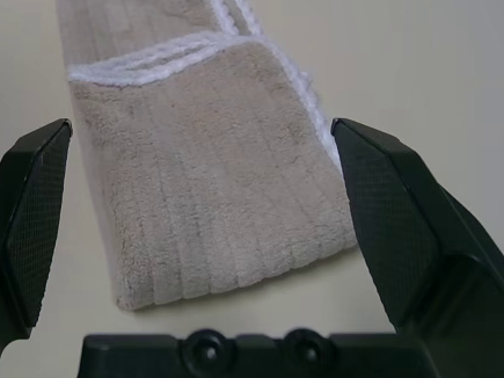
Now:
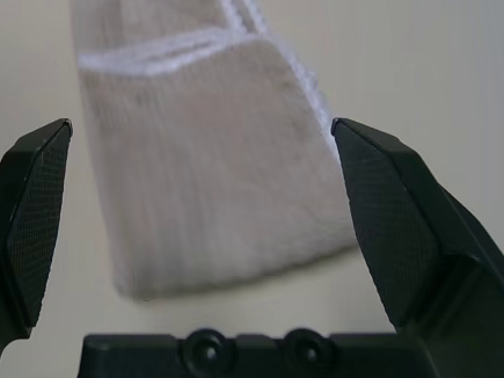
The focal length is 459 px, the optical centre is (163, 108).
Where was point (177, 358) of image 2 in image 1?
on the gripper
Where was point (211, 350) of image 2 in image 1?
on the gripper
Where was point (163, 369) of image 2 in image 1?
on the gripper
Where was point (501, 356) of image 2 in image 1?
on the gripper
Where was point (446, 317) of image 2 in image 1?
on the gripper
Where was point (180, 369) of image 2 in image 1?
on the gripper
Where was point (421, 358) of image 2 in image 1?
on the gripper
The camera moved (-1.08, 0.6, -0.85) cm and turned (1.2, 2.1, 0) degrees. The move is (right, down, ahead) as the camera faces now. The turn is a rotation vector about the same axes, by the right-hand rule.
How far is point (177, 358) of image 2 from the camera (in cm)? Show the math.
Match in image 1: it moves with the camera, so can't triangulate
Depth by eye ≈ 6.0 cm
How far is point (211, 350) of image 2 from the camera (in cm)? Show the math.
Match in image 1: it moves with the camera, so can't triangulate
Depth by eye ≈ 6.2 cm
